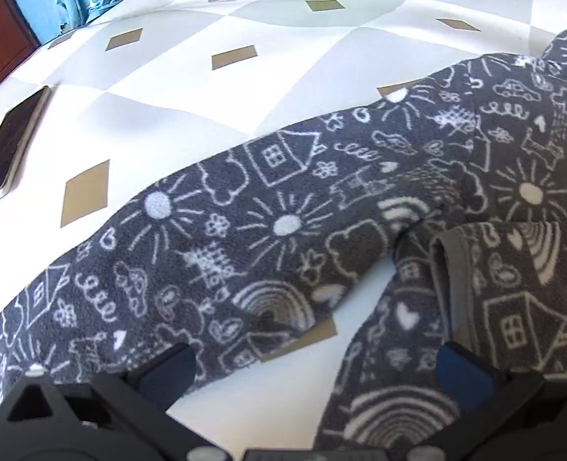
[request] Has pixel (290,250) got more than 0.3 metres of space between it and the camera? (Y/N)
[reply] N
[request] how much behind pixel (563,193) is pixel (553,57)
A rough figure will do. Answer in a sentence.
[reply] The camera's distance to pixel (553,57) is greater than its distance to pixel (563,193) by 0.04 metres.
[request] Can you tell if pixel (244,374) is closer to the camera than pixel (339,79)? (Y/N)
[reply] Y
